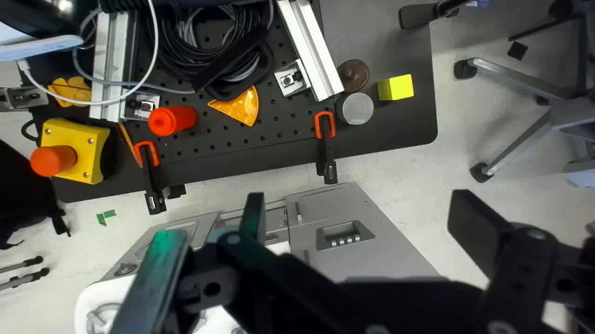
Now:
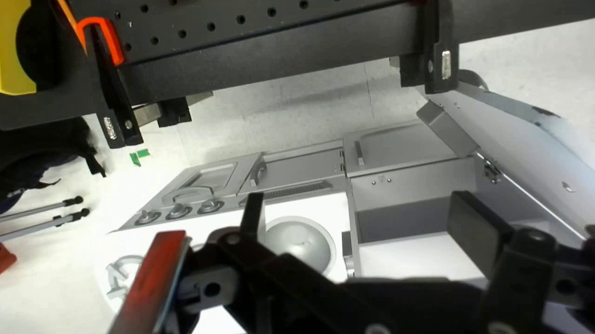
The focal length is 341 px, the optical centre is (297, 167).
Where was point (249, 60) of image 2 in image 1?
[231, 163]
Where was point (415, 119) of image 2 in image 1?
[342, 183]
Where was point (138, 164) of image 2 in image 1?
[104, 224]
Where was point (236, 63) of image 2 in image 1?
[224, 165]
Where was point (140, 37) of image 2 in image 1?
[171, 151]
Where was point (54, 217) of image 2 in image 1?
[11, 278]
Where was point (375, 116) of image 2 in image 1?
[312, 181]
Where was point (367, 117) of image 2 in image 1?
[305, 181]
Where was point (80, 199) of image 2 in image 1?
[40, 259]
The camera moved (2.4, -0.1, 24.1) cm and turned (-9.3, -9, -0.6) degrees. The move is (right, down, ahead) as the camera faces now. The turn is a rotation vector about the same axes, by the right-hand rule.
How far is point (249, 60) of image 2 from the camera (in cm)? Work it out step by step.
In image 1: (231, 163)
Lens distortion: small
With the camera's turn undone = (231, 163) rotated by (9.3, 9, 0.6) degrees = (285, 107)
Shift in y = 107 - 60 = 47 px
Pixels from centre = 107 - 167 = -60 px
Depth = (focal length * move down - pixels from centre * move ahead) / shift = (341 * (-0.1) - (-60) * 24.1) / 47 = (-34.1 - (-1446)) / 47 = 1411.9 / 47 = 30.0 cm
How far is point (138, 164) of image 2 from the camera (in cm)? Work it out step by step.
In image 1: (104, 224)
Lens distortion: small
With the camera's turn undone = (104, 224) rotated by (9.3, 9, 0.6) degrees = (171, 164)
Shift in x = 171 - 138 = 33 px
Pixels from centre = 171 - 297 = -126 px
Depth = (focal length * move right - pixels from centre * move ahead) / shift = (341 * 2.4 - (-126) * 24.1) / 33 = (818.4 - (-3036.6)) / 33 = 3855 / 33 = 116.8 cm
